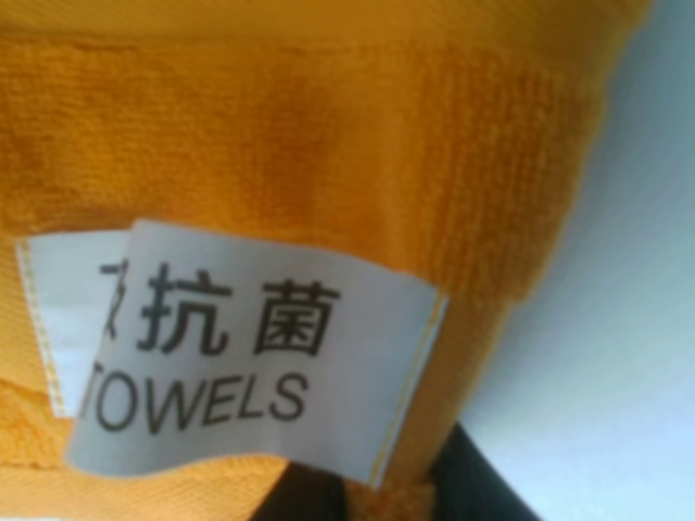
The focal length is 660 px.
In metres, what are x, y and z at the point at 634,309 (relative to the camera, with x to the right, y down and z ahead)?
(0.049, 0.008, 0.116)

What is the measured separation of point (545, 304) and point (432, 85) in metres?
0.046

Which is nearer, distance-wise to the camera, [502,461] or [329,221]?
[329,221]

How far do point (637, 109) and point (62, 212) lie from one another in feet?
0.297

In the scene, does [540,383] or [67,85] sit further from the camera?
[540,383]

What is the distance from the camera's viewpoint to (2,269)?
0.343ft

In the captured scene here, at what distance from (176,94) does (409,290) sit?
0.045 metres

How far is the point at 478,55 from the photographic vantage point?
91mm

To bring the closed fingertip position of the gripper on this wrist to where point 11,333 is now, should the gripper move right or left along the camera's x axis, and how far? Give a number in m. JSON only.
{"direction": "left", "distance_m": 0.059}

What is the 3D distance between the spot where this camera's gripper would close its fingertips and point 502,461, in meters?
0.027

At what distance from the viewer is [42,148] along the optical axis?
0.329ft

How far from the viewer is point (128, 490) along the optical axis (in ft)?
0.396

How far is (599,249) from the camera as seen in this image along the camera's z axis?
0.370 ft

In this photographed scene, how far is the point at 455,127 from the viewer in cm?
9.3

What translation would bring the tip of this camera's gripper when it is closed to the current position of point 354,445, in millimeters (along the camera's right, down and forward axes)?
(-3, -3, -25)

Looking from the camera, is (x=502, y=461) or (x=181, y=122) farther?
(x=502, y=461)

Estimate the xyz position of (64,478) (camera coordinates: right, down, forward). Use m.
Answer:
(-0.052, 0.039, 0.120)

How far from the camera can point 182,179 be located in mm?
100

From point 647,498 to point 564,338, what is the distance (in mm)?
37

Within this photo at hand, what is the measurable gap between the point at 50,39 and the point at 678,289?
0.108 meters

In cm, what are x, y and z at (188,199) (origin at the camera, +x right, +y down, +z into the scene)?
(-2.5, -1.0, 10.0)

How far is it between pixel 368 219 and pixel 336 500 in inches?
1.57

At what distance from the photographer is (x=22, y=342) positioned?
10.8cm

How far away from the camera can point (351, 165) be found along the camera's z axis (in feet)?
0.329
